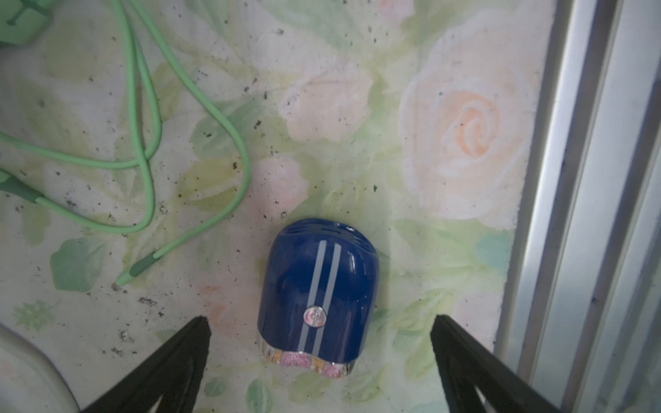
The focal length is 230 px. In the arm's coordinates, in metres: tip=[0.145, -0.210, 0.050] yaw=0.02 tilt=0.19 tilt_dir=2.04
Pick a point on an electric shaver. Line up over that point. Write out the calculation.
Electric shaver: pixel (318, 286)
Where the gripper would land: (325, 317)
Offset right in the image ≈ -0.003 m
Offset up in the image ≈ 0.014 m
Image right, in the arm's axes = (cos(yaw), sin(yaw)) = (cos(0.02), sin(0.02)) = (1.000, 0.020)
Image up, in the arm's axes = (-sin(yaw), cos(yaw)) = (-0.020, 1.000)
Move = offset right × image right + offset up × image up = -0.003 × (1.000, 0.020) + 0.014 × (-0.020, 1.000) = (-0.003, 0.014) m
New position = tip + move = (0.145, -0.210) + (-0.003, 0.014) = (0.142, -0.196) m
Distance to move = √((-0.003)² + 0.014²) = 0.014 m
Lined up already (within 0.02 m)? 0.014 < 0.02, so yes
